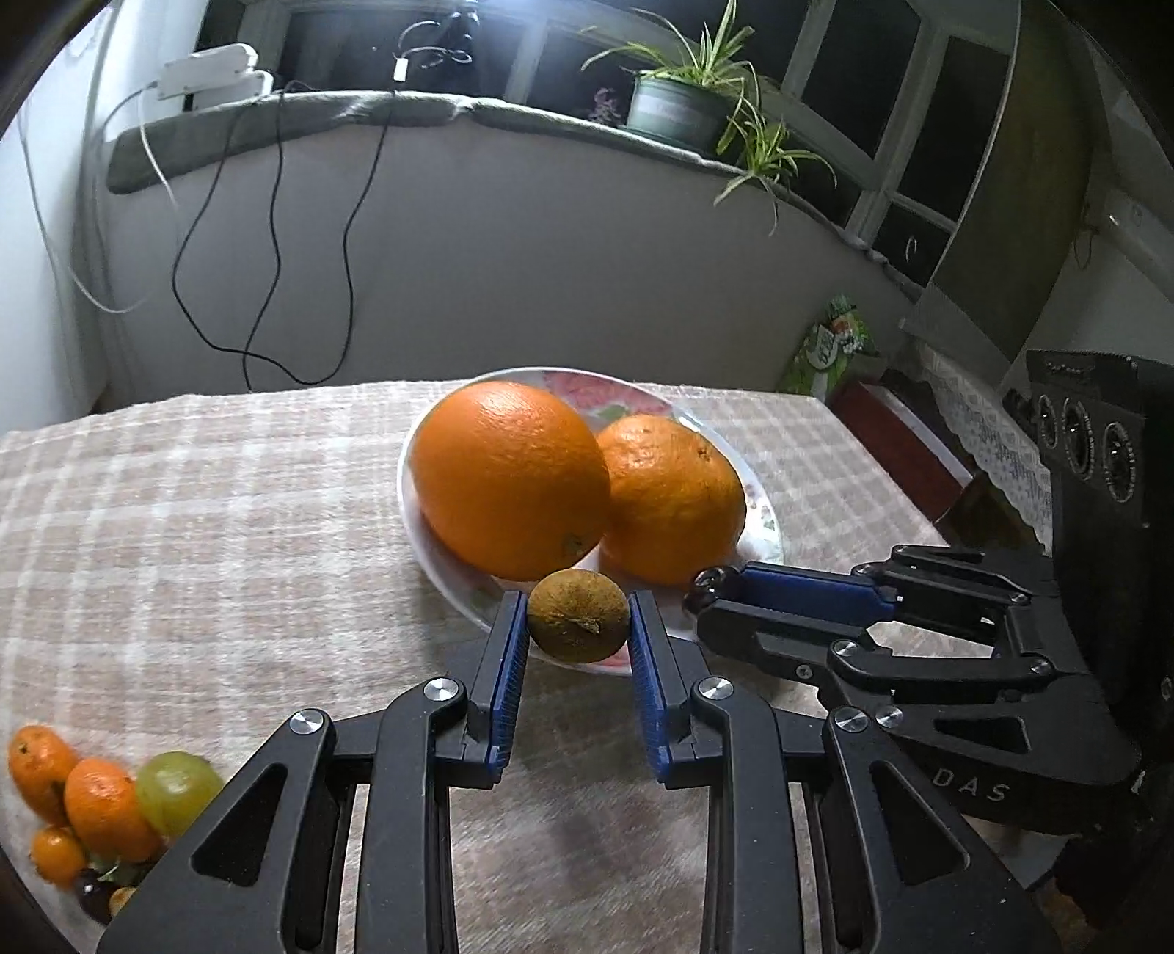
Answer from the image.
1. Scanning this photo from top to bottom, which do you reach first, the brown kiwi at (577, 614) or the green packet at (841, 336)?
the green packet
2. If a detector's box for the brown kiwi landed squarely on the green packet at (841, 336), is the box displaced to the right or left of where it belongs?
right
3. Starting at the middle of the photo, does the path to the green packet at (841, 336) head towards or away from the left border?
away from
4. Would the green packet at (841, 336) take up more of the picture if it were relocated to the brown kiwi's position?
yes
